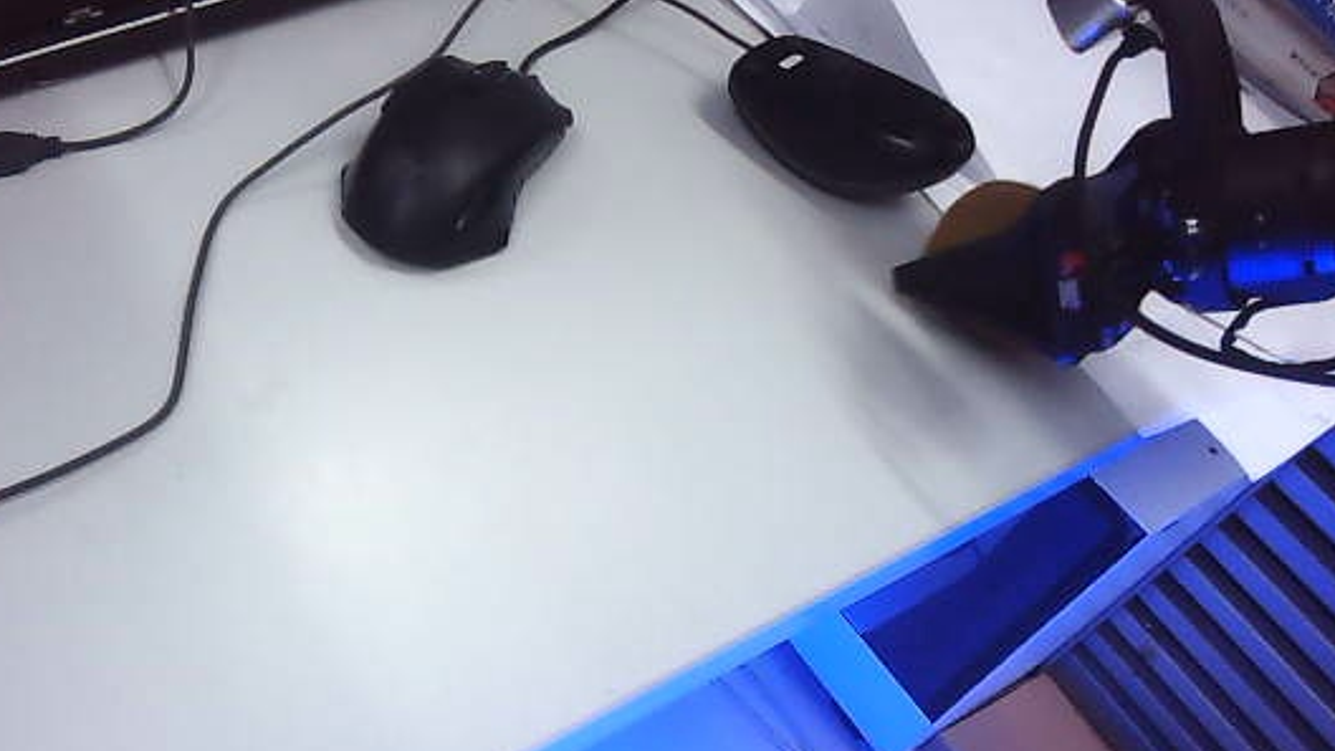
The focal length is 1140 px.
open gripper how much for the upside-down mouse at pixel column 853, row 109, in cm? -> I'd say 5.9 cm.
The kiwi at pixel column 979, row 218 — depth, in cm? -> Around 44.3 cm.
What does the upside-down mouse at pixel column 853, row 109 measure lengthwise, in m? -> Probably 0.103 m.
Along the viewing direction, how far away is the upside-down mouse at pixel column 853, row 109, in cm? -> Roughly 48.1 cm from the viewpoint.
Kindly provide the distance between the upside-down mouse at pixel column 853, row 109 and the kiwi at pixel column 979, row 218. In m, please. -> approx 0.077 m
